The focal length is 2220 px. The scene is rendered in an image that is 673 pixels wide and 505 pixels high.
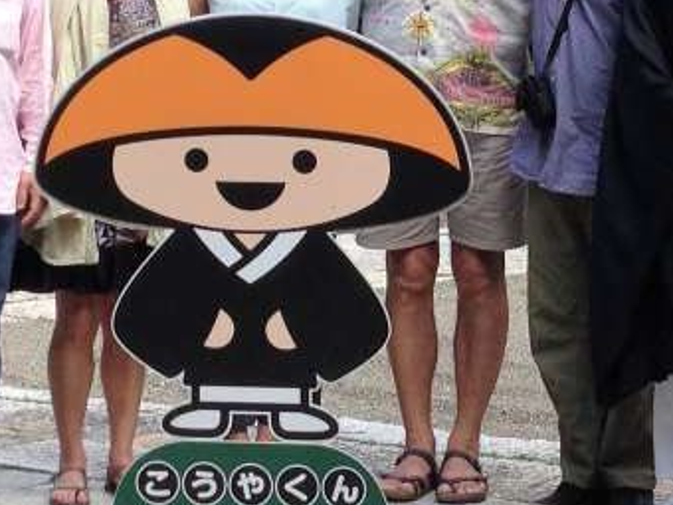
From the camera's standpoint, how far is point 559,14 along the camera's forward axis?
17.8 feet

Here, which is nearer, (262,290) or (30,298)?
(262,290)

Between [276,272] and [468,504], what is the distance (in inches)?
35.9

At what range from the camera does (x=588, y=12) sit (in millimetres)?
5371

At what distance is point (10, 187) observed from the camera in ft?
17.8

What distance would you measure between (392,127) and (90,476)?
154 cm

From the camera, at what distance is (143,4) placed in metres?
5.56

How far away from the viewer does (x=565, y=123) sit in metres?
5.41

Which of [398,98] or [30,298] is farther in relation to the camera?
[30,298]

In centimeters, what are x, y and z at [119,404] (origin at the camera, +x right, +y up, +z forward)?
(-56, -39, 579)

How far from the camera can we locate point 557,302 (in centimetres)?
556

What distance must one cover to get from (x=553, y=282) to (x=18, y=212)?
4.39 ft

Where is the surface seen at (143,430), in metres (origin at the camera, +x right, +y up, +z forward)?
(-0.58, -0.54, 6.81)

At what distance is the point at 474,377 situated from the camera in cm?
570

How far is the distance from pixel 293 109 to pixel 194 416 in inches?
29.3

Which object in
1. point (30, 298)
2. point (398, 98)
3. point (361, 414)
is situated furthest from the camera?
point (30, 298)

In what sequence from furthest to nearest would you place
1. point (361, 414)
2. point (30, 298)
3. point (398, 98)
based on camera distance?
point (30, 298)
point (361, 414)
point (398, 98)

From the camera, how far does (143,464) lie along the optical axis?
16.7 ft

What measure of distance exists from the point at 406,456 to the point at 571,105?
1041 mm

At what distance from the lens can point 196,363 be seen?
16.9 ft

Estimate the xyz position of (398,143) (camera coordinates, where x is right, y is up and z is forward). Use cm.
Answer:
(14, 25, 506)

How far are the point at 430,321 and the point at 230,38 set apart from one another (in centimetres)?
109
